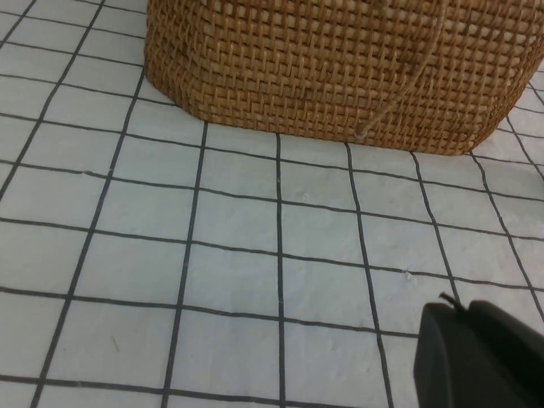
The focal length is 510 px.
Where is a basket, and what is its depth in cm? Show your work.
Pixel: (349, 63)
Edges: (146, 77), (531, 77)
Apparent size = 531 − 146 = 385 px
True size ≈ 25.4 cm
Depth = focal length × true size / apparent size = 510 × 25.4 / 385 = 33.6 cm
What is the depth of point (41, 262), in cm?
23.4
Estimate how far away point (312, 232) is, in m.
0.28
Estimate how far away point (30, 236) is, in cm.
24.3
